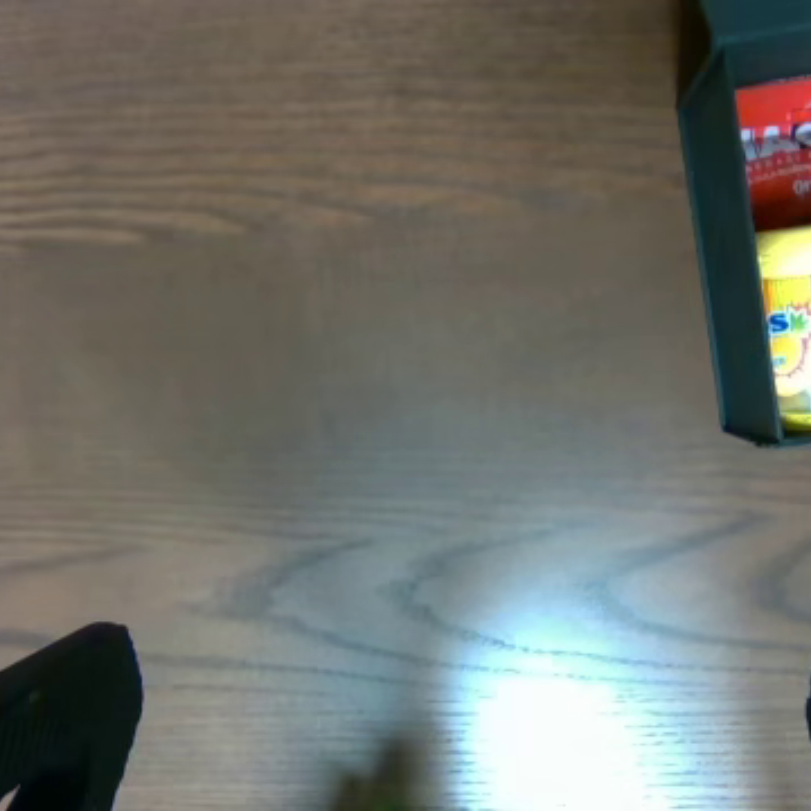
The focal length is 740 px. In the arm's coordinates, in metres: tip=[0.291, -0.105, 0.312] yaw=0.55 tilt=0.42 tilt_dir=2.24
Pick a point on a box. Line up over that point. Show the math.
Box: at (764, 41)
Spot straight below the gripper: (493, 443)
Gap right in the picture ~ 0.119 m
Gap up in the picture ~ 0.188 m
Picture right, in the arm's axes = (cos(yaw), sin(yaw)) = (cos(0.55), sin(0.55)) = (0.853, 0.523)
Picture up, in the arm's axes = (-sin(yaw), cos(yaw)) = (-0.523, 0.853)
Move = gap right * picture right + gap up * picture up = 0.119 * (0.853, 0.523) + 0.188 * (-0.523, 0.853) = (0.003, 0.223) m
New position = tip + move = (0.291, -0.105) + (0.003, 0.223) = (0.294, 0.118) m
Length of the move = sqrt(0.003**2 + 0.223**2) = 0.223 m
Lined up to begin with (within 0.02 m)? 0.223 >= 0.02, so no
